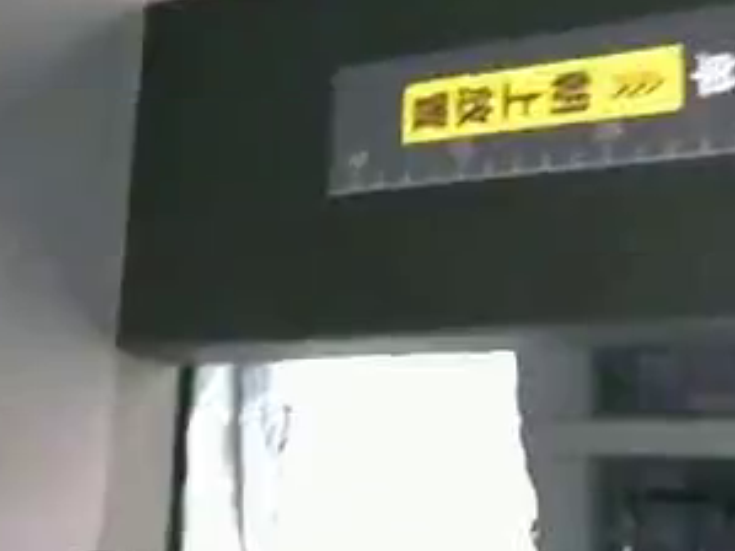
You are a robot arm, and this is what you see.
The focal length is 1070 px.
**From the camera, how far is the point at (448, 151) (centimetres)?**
37.6 cm or so.

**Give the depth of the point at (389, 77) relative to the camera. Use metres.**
About 0.392 m from the camera.

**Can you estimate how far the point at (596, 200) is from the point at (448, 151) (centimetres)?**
That's roughly 5.5 cm.

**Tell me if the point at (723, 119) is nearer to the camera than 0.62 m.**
Yes

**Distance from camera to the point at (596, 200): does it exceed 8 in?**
Yes

